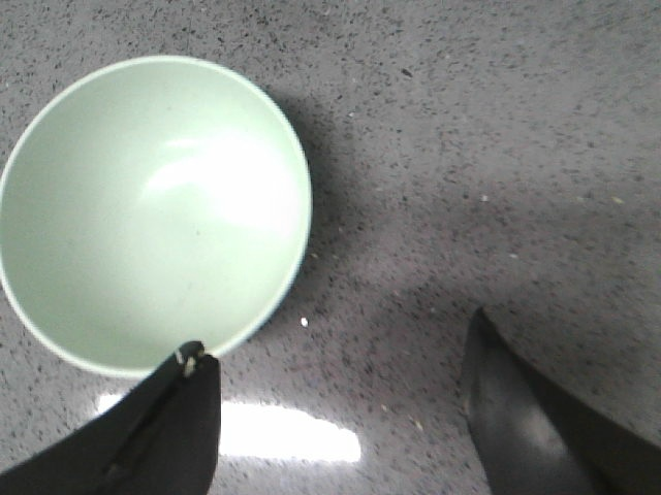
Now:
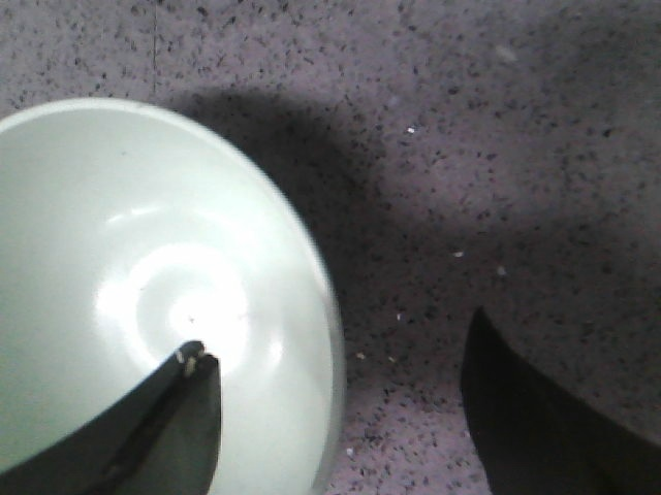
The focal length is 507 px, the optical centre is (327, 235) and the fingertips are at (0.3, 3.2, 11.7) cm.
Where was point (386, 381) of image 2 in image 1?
[331, 272]
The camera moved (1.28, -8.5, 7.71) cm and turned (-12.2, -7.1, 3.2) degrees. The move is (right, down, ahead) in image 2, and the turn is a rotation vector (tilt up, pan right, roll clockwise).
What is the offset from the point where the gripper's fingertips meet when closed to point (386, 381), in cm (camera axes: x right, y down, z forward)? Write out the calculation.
Same point in image 1: (331, 272)
Lens distortion: small
Without the rotation = (331, 272) rotated by (12.2, 7.1, -3.2) degrees = (394, 161)
Shift in y = 161 − 381 = -220 px
Pixels from centre = 161 − 235 = -74 px
Depth = (focal length × move down − pixels from centre × move ahead) / shift = (507 × (-8.5) − (-74) × 7.71) / (-220) = (-4309.5 − (-570.54)) / (-220) = -3738.96 / (-220) = 17.0 cm
Right of the camera = (x − centre x) × depth / focal length = (386 − 327) × 17.0 / 507 = 2.0 cm
Down from the camera = (y − centre y) × depth / focal length = (381 − 235) × 17.0 / 507 = 4.9 cm
From the fingertips = (right, down, depth) − fingertips = (2.0, 4.9, 17.0) − (0.3, 3.2, 11.7) = (1.7, 1.7, 5.3) cm
Is that point where the fingertips would close? no
